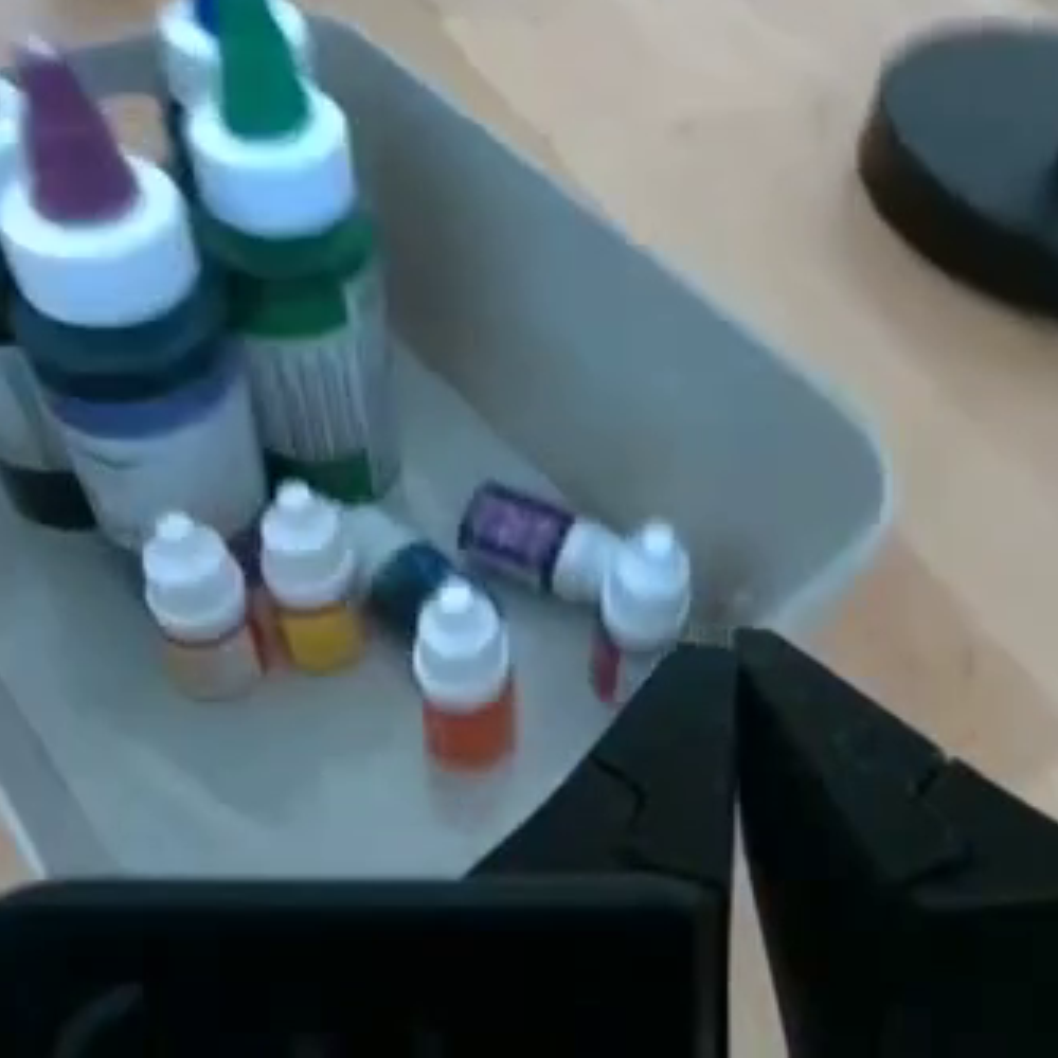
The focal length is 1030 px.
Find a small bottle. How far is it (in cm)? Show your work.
Pixel: (192, 570)
Endpoints: (152, 614), (246, 596)
Size in the image = sqrt((246 - 152)^2 + (614 - 596)^2) = 96 px
Physical size ≈ 1.7 cm
Distance = focal length * physical size / size in the image = 1030 * 1.7 / 96 = 18.2 cm
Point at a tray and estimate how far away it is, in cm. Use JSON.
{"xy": [586, 389], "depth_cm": 23.5}
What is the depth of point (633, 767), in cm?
7.3
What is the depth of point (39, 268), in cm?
16.5
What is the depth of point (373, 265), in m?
0.204
